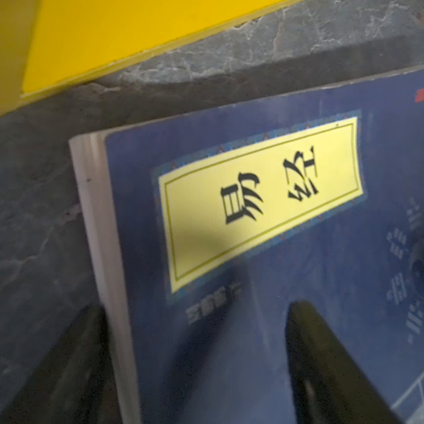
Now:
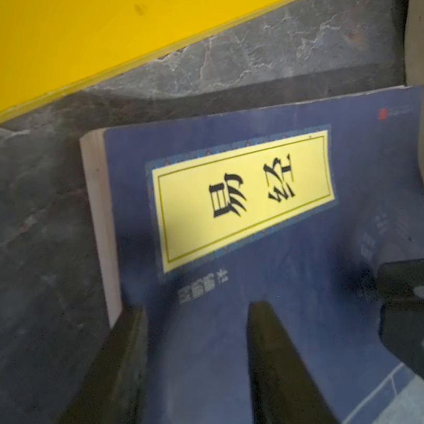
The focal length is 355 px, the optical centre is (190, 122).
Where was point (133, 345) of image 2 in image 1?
on the gripper
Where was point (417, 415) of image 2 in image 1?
out of view
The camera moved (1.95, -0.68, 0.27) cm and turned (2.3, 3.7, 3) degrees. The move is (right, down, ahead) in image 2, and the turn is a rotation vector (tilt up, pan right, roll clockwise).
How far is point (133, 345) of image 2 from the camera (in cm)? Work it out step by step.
In image 1: it moves with the camera, so can't triangulate
Estimated depth ≈ 7.7 cm
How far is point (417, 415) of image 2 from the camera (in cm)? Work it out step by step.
In image 1: out of view, so can't triangulate
Estimated depth ≈ 17.7 cm
